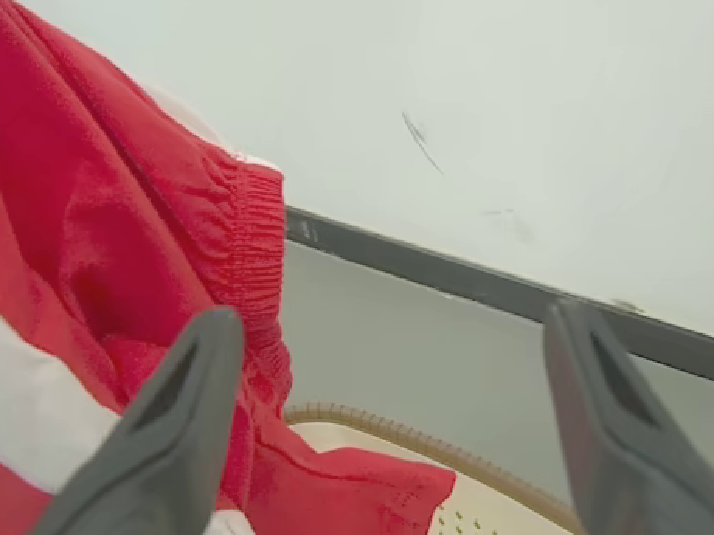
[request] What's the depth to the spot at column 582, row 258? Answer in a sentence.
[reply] Relative to the camera, the spot at column 582, row 258 sits at a depth of 61 cm.
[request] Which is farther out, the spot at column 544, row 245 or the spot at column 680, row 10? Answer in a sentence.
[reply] As for the spot at column 544, row 245 and the spot at column 680, row 10, the farther away is the spot at column 544, row 245.
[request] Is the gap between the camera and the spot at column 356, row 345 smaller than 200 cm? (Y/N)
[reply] Y.
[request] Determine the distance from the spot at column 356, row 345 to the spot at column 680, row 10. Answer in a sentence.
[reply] The direct distance between the spot at column 356, row 345 and the spot at column 680, row 10 works out to 40 cm.
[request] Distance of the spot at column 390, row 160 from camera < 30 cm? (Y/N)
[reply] N.
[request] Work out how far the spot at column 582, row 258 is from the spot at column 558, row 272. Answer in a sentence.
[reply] The vector from the spot at column 582, row 258 to the spot at column 558, row 272 has a length of 3 cm.
